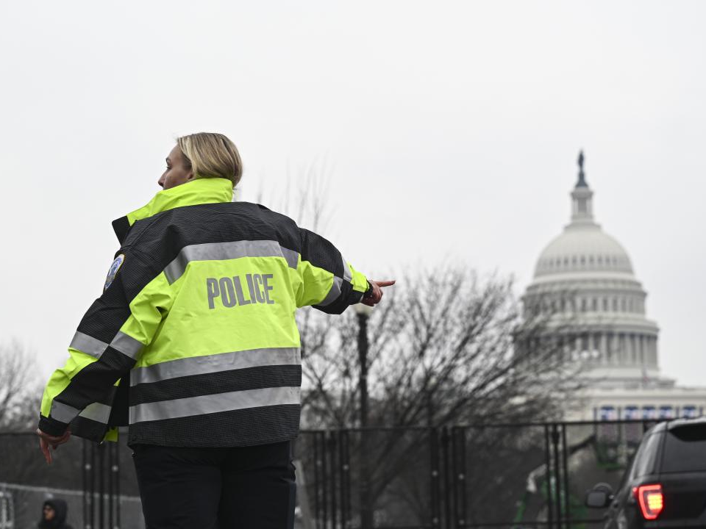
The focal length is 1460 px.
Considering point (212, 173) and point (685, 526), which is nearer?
point (212, 173)

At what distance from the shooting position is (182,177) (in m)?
4.58

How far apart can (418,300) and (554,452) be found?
12496 mm

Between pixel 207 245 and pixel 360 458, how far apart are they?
17536 millimetres

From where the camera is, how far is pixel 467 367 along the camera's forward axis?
91.6 feet

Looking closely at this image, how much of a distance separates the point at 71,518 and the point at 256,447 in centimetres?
1370

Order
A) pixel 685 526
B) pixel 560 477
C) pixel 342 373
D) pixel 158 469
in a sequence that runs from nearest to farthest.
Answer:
pixel 158 469, pixel 685 526, pixel 560 477, pixel 342 373

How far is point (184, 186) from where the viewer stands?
449cm

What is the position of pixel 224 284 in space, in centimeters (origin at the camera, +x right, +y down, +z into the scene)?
(-38, 6, 428)

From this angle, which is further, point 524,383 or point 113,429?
point 524,383

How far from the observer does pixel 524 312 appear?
3175 cm

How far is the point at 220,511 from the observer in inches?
167

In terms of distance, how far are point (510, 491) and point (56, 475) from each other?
6653 mm

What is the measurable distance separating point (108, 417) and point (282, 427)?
51cm

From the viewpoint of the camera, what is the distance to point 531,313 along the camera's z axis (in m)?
31.6

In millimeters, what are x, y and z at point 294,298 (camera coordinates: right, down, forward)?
(-181, 106, 4540)

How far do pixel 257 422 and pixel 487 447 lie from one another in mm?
19290

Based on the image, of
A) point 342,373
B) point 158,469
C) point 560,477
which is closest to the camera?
point 158,469

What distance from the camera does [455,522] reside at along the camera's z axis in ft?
57.0

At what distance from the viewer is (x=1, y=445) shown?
1851 centimetres

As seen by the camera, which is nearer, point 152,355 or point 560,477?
point 152,355

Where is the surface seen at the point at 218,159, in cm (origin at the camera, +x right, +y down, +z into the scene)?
(-42, -32, 450)

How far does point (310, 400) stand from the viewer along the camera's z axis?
1030 inches
